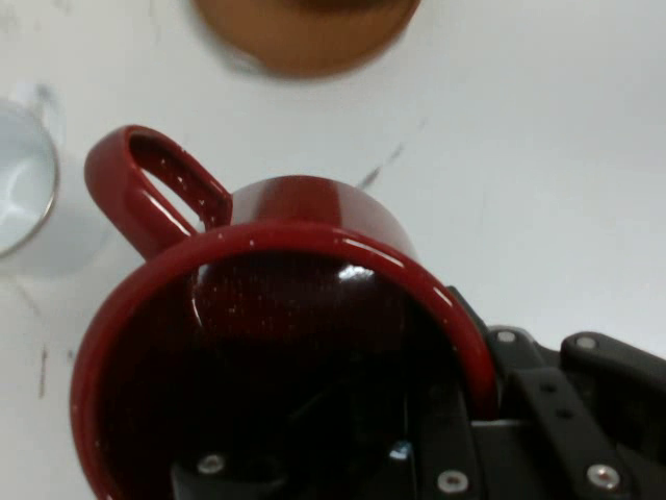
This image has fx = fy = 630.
What depth does the camera see the spot at 360,49 at? Round it. Spell it out. -> thirty-eight centimetres
The spot at 647,303 closer than 20 centimetres to the lens? (yes/no) -> no
Judging from the image, how far is the spot at 33,33 from the spot at 74,197? Round it. Spell it out. -> eleven centimetres
Please compute the straight-line distance between the spot at 647,303 and the spot at 40,288. Round it. Spell it out. -> thirty-five centimetres
Estimate depth: the spot at 40,288. Round it. Spell it out. -> thirty-seven centimetres
